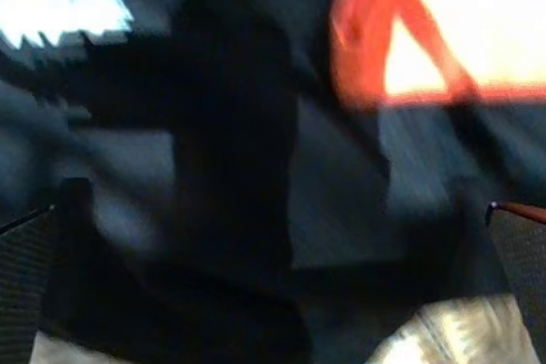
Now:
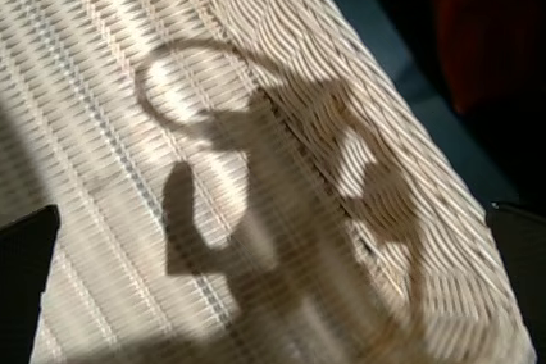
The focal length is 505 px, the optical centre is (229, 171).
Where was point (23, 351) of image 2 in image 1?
on the gripper
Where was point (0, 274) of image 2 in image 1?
on the gripper
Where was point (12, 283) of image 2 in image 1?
on the gripper
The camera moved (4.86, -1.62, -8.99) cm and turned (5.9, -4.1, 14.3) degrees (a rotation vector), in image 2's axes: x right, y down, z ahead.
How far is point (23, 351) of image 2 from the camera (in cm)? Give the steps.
Same point in image 1: it moves with the camera, so can't triangulate
Depth ≈ 8.7 cm
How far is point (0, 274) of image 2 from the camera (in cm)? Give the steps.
Same point in image 1: it moves with the camera, so can't triangulate
Depth ≈ 7.9 cm
